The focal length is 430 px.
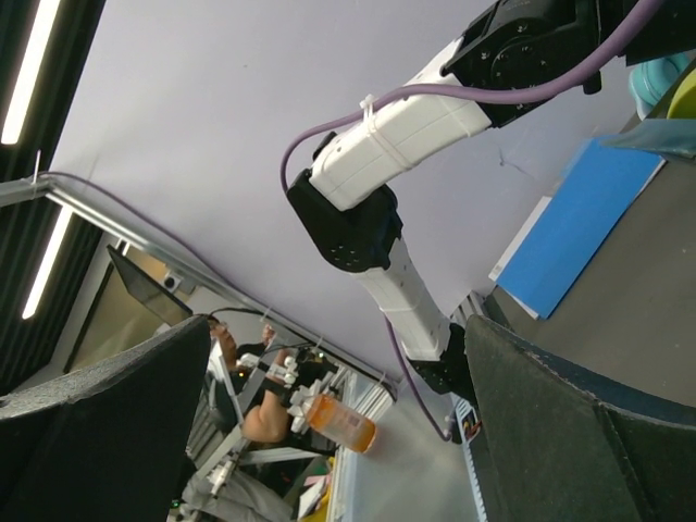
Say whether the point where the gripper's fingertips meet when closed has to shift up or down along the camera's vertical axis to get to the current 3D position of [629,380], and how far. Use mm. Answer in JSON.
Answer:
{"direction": "down", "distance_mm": 102}

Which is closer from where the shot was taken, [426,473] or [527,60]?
[527,60]

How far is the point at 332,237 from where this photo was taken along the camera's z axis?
44.6cm

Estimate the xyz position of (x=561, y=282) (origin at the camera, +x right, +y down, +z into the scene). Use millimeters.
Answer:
(324, 27, 642)

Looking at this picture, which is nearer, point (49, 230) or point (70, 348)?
point (49, 230)

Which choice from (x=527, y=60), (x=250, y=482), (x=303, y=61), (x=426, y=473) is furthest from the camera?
(x=250, y=482)

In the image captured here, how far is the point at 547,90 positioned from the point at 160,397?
256 mm

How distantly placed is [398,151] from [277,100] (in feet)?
1.857

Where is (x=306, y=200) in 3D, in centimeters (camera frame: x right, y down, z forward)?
(-4.1, -6.3, 41.8)

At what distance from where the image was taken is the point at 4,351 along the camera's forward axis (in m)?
3.497

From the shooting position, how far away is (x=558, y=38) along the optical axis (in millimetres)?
237

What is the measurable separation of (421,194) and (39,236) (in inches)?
133.45

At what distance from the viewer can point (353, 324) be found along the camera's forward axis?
39.07 inches

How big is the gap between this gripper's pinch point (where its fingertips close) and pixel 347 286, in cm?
81.3

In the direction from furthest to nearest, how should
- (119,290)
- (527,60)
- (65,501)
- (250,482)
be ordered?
1. (119,290)
2. (250,482)
3. (527,60)
4. (65,501)

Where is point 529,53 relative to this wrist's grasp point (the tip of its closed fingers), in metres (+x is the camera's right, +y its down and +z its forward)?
(0.110, -0.144, 0.099)

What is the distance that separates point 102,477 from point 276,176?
0.849 metres

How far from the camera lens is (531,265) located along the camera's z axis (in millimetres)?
742

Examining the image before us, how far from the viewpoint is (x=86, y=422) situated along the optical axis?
2.99 inches

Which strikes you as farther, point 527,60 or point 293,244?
point 293,244

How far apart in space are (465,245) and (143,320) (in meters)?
4.040

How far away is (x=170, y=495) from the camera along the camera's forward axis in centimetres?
11.4

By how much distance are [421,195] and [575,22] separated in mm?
646

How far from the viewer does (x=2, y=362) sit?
3553 mm

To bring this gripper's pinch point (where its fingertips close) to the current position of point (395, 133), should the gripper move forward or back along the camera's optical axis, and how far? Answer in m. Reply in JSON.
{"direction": "forward", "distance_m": 0.196}

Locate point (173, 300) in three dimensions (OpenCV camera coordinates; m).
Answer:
(-0.332, 0.069, 0.810)

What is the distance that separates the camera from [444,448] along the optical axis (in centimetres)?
69.0
